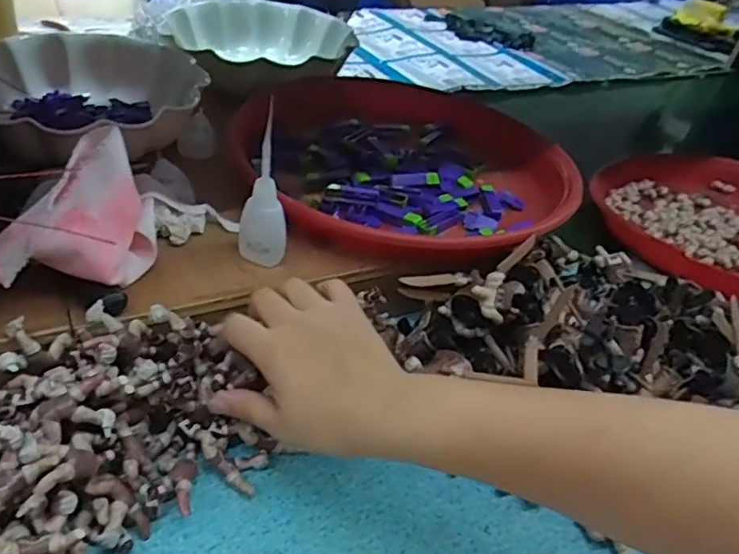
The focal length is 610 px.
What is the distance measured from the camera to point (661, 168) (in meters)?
0.816

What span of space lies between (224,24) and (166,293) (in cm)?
47.8

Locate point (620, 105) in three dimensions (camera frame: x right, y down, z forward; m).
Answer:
(0.420, -0.290, 1.088)

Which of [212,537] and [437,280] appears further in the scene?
[437,280]

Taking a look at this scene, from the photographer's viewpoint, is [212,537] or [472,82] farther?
[472,82]

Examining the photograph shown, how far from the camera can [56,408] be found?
1.023ft

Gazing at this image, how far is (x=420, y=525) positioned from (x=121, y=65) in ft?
1.686

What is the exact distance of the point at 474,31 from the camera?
1.125 m

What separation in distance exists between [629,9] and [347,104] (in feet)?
3.027

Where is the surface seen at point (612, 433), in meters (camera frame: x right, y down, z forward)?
(0.108, 0.071, 0.286)

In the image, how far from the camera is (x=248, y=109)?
607mm

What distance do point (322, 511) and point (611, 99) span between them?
922 mm

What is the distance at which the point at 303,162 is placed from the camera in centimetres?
55.9

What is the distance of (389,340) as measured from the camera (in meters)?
0.482

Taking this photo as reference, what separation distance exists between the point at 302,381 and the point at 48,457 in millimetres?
136

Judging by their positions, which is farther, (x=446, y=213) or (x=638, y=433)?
(x=446, y=213)

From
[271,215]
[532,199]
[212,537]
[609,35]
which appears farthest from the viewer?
[609,35]

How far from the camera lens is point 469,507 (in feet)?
1.289

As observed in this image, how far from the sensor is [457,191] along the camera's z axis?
54.6 centimetres

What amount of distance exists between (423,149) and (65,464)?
43.2 cm

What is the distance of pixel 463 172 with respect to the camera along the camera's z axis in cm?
56.9

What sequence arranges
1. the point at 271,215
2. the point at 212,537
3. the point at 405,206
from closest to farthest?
the point at 212,537
the point at 271,215
the point at 405,206

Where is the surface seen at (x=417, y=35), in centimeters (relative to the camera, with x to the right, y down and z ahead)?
(8.1, -42.5, 109.8)
